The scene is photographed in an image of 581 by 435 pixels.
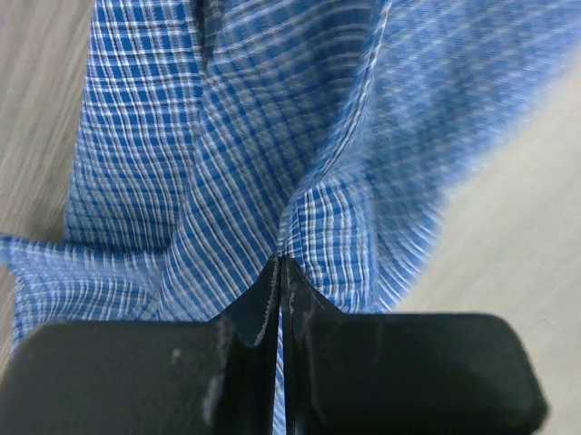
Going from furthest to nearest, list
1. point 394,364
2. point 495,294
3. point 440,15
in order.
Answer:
point 495,294
point 440,15
point 394,364

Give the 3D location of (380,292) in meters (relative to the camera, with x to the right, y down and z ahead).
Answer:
(0.049, 0.040, 0.194)

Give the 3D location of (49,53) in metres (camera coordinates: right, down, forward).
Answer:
(-0.121, -0.083, 0.176)

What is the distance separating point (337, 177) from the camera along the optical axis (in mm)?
173

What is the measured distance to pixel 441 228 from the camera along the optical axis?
18.1cm

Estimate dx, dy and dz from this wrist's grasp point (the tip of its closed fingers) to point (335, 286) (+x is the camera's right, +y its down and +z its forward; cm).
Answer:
(2.6, 1.6, 3.2)

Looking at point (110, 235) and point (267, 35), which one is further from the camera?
point (110, 235)

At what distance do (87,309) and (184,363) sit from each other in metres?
0.219

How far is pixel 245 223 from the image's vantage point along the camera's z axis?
184mm

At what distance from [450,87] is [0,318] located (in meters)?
0.303

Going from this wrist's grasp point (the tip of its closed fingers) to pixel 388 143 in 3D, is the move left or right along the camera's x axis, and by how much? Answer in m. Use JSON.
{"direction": "right", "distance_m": 0.051}

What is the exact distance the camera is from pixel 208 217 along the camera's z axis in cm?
18.4

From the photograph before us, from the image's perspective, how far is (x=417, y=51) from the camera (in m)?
0.160

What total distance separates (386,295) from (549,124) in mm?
113

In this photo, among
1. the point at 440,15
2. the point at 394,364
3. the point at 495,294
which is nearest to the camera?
the point at 394,364

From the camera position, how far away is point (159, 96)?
171 mm

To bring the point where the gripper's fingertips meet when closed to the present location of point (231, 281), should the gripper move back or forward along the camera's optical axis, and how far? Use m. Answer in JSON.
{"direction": "forward", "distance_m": 0.041}

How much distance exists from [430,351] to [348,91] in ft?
0.495

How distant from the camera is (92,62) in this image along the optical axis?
169 mm

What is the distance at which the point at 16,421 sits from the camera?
2.9cm

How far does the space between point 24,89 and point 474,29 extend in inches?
8.73

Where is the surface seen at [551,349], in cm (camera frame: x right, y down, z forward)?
(14.5, 7.3, 19.6)

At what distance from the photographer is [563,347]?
195 mm

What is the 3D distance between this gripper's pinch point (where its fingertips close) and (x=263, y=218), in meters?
0.041

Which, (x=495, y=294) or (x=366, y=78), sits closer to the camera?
(x=366, y=78)

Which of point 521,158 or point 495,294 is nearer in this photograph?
point 521,158

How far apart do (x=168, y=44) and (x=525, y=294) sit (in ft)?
0.720
